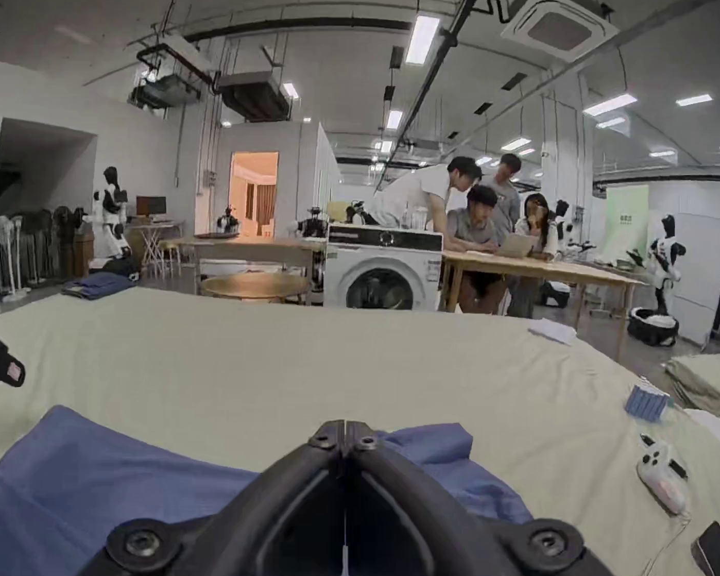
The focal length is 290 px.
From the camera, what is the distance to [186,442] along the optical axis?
0.982ft

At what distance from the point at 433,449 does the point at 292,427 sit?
0.193 m

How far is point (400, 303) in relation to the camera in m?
1.544

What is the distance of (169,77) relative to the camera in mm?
3616

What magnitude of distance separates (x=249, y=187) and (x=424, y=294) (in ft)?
20.406

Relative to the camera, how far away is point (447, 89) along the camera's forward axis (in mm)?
7109

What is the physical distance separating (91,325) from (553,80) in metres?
6.980

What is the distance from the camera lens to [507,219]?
240.3 centimetres

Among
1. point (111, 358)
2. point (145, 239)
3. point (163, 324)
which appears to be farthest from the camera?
point (145, 239)

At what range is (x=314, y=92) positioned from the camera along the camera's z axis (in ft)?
24.970

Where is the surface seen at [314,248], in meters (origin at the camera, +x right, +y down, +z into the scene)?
(-0.225, -0.198, 1.447)

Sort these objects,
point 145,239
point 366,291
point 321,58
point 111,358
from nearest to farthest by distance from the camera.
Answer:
point 111,358 < point 366,291 < point 145,239 < point 321,58

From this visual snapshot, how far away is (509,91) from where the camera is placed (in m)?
6.437

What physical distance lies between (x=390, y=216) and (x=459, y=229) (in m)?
0.602

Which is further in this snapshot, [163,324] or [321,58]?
[321,58]

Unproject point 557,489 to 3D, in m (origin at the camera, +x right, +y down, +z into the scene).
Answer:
(0.253, 0.250, 0.256)

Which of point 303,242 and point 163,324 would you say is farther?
point 303,242

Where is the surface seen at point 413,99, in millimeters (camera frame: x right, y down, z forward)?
(1681, -5736, 7677)

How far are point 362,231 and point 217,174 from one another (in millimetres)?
5931

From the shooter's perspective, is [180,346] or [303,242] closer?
[180,346]

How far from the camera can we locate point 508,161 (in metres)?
2.219

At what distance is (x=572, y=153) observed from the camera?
4.977 m

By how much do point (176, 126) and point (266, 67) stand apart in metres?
2.996
